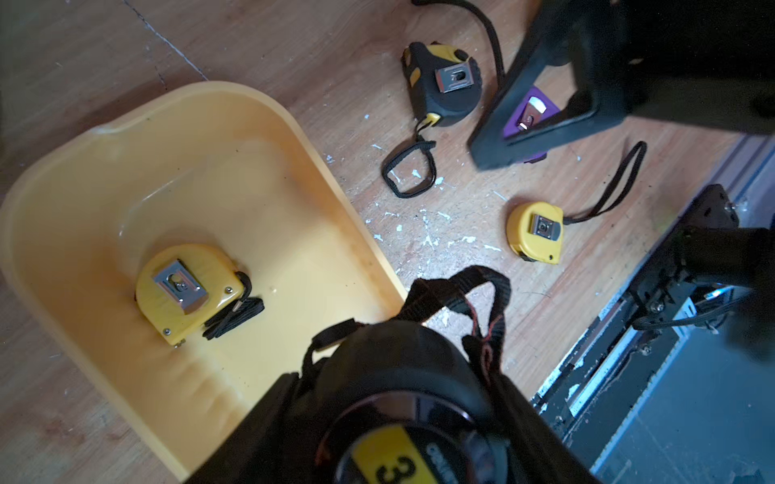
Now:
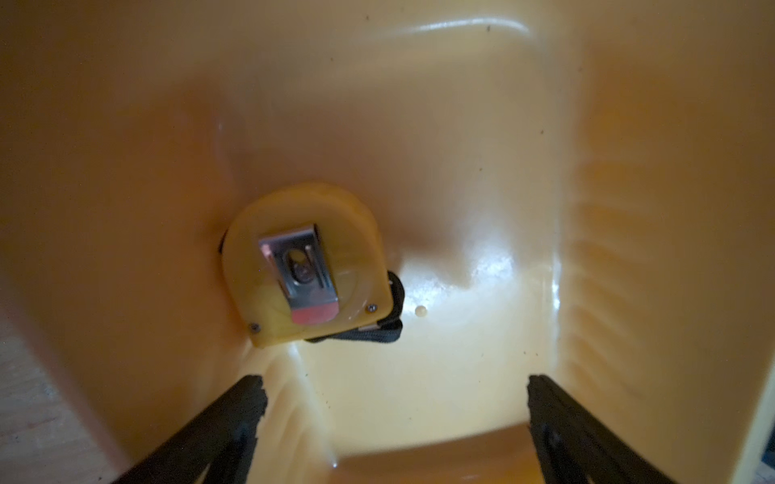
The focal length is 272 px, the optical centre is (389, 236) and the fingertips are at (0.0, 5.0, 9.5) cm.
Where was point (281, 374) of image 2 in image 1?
[199, 368]
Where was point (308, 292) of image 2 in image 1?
[188, 294]
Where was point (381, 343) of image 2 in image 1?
[256, 315]
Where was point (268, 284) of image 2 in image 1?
[165, 302]
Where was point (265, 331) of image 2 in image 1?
[174, 330]
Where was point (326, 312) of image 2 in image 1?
[203, 301]
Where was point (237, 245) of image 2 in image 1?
[142, 289]
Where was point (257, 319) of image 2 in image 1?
[166, 325]
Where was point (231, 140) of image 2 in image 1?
[123, 248]
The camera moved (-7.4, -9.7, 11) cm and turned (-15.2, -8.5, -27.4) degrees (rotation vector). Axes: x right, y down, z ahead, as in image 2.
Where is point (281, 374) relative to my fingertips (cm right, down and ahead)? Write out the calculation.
In image 1: (199, 368)
Lens distortion: small
With the camera's turn undone = (199, 368) rotated by (15.2, 8.5, 27.4) degrees = (242, 205)
Parallax in y = 205 − 374 = -169 px
Pixels from centre = 205 − 236 = -31 px
Depth = (focal length × move down − pixels from centre × move ahead) ÷ parallax = (272 × (-9.7) − (-31) × 11) ÷ (-169) = (-2638.4 − (-341)) ÷ (-169) = -2297.4 ÷ (-169) = 13.6 cm
Right of the camera ≈ -5.4 cm
Down from the camera ≈ 6.5 cm
From the fingertips = (right, down, depth) − fingertips = (-5.4, 6.5, 13.6) − (0.0, 5.0, 9.5) = (-5.4, 1.5, 4.1) cm
Between the fingers? no
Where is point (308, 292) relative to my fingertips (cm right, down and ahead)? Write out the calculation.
In image 1: (188, 294)
Lens distortion: small
With the camera's turn undone = (188, 294) rotated by (15.2, 8.5, 27.4) degrees = (253, 139)
Parallax in y = 139 − 292 = -153 px
Pixels from centre = 139 − 236 = -97 px
Depth = (focal length × move down − pixels from centre × move ahead) ÷ parallax = (272 × (-9.7) − (-97) × 11) ÷ (-153) = (-2638.4 − (-1067)) ÷ (-153) = -1571.4 ÷ (-153) = 10.3 cm
Right of the camera = (x − centre x) × depth ÷ focal length = (308 − 389) × 10.3 ÷ 272 = -3.1 cm
Down from the camera = (y − centre y) × depth ÷ focal length = (292 − 236) × 10.3 ÷ 272 = 2.1 cm
From the fingertips = (right, down, depth) − fingertips = (-3.1, 2.1, 10.3) − (0.0, 5.0, 9.5) = (-3.1, -2.9, 0.8) cm
Between the fingers? no
